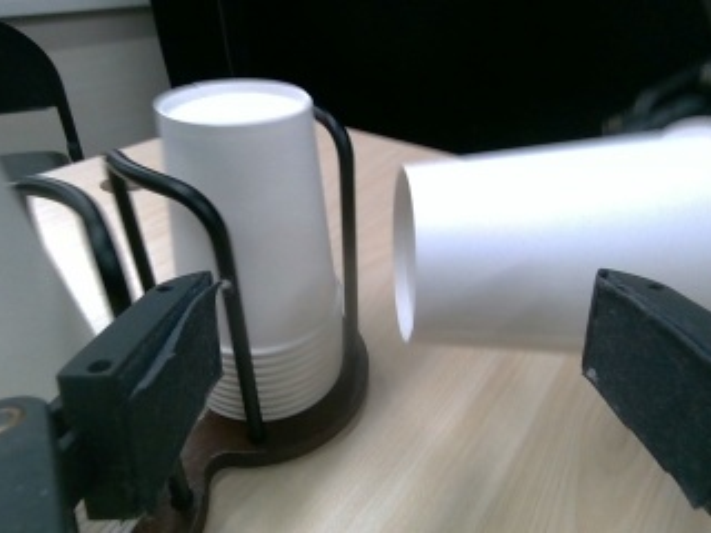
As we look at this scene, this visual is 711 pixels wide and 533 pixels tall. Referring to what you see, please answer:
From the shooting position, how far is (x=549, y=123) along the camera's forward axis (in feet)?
3.415

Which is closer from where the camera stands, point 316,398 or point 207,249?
point 207,249

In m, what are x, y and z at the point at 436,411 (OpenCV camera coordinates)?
(0.040, 0.072, 0.239)

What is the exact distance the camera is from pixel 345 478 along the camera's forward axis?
20.8 cm

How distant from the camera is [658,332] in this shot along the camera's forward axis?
7.4 centimetres

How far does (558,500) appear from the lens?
20.0 cm

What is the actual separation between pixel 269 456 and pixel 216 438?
25 millimetres

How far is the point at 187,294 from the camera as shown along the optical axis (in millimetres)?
85

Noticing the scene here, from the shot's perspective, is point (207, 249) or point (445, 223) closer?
point (445, 223)

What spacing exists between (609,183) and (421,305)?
58 millimetres

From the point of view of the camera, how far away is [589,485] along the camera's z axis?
20.6 cm

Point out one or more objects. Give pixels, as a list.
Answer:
- black wire holder [218, 243]

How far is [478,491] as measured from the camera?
204 millimetres

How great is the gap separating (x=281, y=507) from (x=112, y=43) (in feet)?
5.679

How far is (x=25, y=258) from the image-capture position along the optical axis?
12.6cm

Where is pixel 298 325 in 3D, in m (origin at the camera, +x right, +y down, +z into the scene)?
(-0.023, 0.024, 0.199)

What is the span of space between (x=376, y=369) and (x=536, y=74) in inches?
37.91

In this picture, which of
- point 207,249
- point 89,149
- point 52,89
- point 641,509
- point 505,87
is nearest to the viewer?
point 207,249
